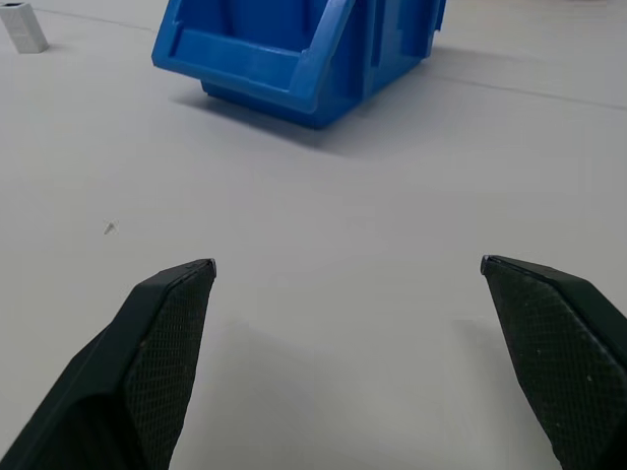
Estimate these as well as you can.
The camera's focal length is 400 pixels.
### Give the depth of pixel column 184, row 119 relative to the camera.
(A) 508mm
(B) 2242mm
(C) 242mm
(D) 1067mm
C

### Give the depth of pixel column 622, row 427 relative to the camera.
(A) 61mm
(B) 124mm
A

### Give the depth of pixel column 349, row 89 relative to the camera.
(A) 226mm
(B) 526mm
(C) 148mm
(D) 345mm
A

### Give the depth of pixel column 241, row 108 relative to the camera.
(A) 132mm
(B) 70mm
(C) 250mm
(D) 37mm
C

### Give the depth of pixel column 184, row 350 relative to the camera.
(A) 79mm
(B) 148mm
A

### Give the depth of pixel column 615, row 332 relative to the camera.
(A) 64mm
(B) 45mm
A

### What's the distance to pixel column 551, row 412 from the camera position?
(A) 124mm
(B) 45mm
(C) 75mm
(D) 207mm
C

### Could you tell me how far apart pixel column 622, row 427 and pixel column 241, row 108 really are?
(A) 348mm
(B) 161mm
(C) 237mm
C

